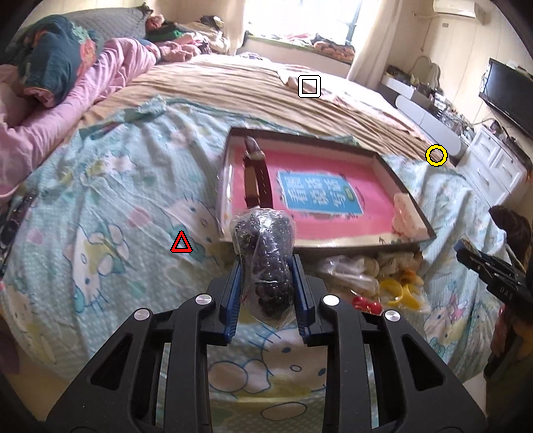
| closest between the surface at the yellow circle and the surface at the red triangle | surface at the red triangle |
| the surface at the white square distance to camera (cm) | 73.6 |
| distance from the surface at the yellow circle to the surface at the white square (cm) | 64.6 |
